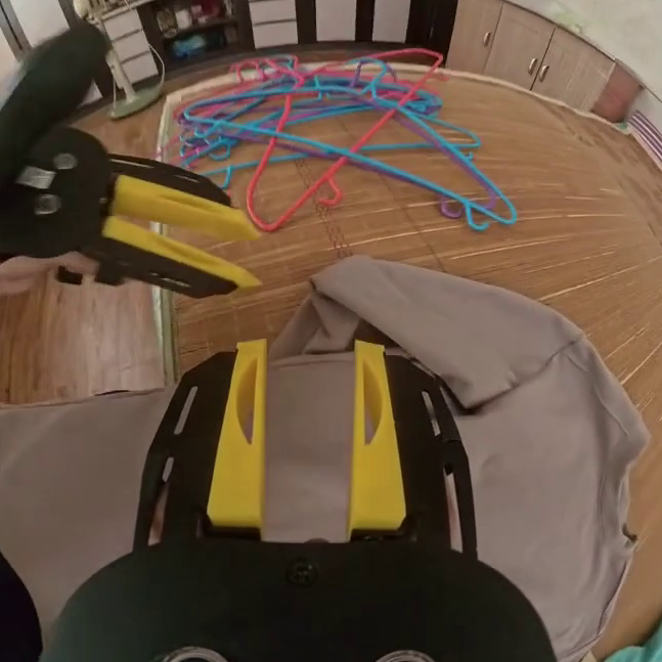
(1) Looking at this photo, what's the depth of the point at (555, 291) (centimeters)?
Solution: 29.8 centimeters.
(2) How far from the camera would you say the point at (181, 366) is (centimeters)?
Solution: 23.0 centimeters.
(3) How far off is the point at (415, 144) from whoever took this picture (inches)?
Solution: 14.6 inches.
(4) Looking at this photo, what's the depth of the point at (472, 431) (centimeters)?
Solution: 22.0 centimeters.
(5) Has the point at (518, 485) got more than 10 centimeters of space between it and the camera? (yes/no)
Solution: Yes.
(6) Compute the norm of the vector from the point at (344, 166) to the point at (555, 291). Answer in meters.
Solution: 0.309 meters.
